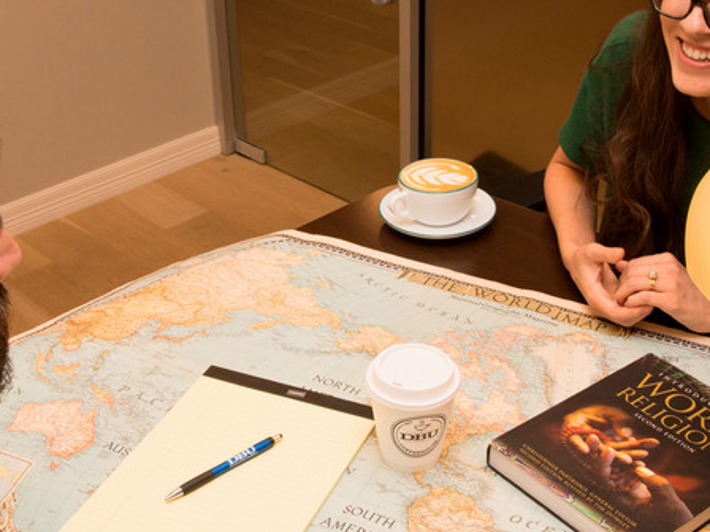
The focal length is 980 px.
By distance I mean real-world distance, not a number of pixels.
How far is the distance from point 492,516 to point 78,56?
8.39ft

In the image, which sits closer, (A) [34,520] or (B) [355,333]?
(A) [34,520]

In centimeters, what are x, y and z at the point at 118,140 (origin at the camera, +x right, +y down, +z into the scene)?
(-83, -44, 337)

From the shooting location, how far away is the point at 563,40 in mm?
2468

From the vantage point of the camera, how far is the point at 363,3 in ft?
9.72

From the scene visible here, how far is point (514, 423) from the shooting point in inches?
43.7

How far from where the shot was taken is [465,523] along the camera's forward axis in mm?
986

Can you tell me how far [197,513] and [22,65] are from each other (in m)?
2.35

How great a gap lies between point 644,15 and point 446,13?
1169 mm

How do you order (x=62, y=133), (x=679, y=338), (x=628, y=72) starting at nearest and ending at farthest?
(x=679, y=338) → (x=628, y=72) → (x=62, y=133)

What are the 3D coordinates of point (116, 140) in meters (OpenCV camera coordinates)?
(-0.83, -0.44, 3.36)

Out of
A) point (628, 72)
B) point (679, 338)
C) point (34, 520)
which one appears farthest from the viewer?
point (628, 72)

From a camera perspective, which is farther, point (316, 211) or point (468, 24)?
point (316, 211)

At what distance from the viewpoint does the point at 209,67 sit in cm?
355

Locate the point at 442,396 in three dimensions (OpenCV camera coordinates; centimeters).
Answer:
(9, 13, 100)

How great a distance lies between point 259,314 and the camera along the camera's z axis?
131cm

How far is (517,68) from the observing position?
2.62 meters

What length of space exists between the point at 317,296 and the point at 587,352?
0.36 meters

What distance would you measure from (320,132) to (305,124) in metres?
0.08

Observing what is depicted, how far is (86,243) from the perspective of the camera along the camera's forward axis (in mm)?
3136

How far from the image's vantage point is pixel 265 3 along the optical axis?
327 centimetres

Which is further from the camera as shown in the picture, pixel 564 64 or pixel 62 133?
pixel 62 133

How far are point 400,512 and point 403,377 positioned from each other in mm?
136
